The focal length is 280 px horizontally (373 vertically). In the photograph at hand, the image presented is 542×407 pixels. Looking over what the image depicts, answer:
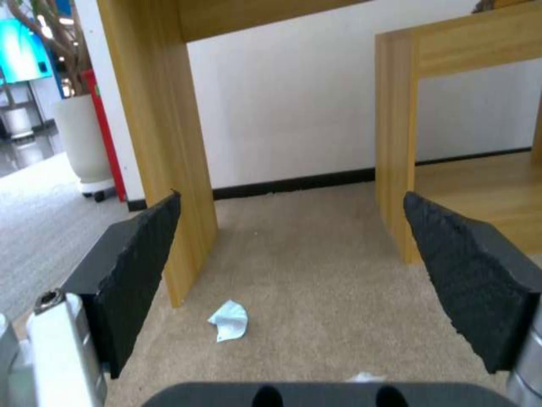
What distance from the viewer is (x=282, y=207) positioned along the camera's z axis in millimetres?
1220

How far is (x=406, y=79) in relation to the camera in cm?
69.8

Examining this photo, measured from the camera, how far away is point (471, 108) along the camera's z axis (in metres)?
1.140

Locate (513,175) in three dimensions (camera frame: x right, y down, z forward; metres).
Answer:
(0.817, -0.070, 0.902)

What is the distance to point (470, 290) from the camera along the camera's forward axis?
3.38 inches

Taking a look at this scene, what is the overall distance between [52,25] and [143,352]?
67.22 inches

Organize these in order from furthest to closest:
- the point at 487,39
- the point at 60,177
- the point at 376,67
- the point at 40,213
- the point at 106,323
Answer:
1. the point at 60,177
2. the point at 40,213
3. the point at 376,67
4. the point at 487,39
5. the point at 106,323

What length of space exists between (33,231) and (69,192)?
0.573m

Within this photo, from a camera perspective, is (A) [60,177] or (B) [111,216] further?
(A) [60,177]

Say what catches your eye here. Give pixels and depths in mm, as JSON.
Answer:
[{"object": "pale blue tissue", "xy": [230, 321], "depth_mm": 712}]

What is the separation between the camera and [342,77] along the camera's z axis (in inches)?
46.64

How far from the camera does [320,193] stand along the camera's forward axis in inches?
50.00

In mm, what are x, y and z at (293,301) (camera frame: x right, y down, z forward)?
(64, 205, 757)

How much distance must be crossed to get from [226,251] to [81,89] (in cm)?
136.1

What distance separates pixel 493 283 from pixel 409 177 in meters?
0.724

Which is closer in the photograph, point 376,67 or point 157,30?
point 157,30

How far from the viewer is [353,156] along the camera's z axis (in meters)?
1.263

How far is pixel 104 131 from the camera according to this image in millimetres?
1541
